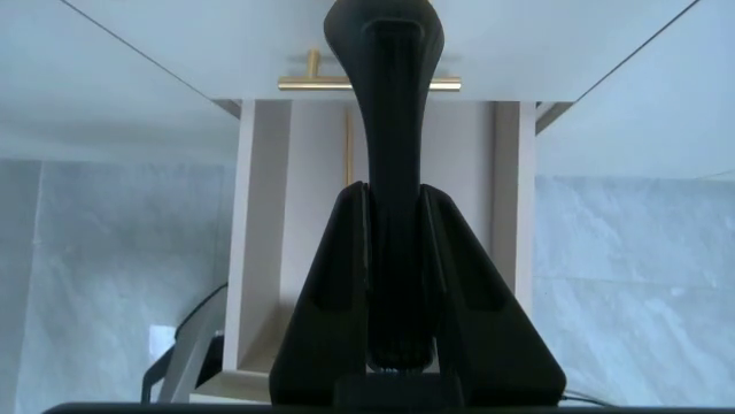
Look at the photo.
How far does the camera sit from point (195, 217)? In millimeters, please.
1043 millimeters

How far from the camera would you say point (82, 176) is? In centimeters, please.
106.1 centimeters

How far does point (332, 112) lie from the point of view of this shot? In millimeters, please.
607 millimeters

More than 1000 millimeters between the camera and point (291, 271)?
nope

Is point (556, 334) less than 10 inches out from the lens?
nope

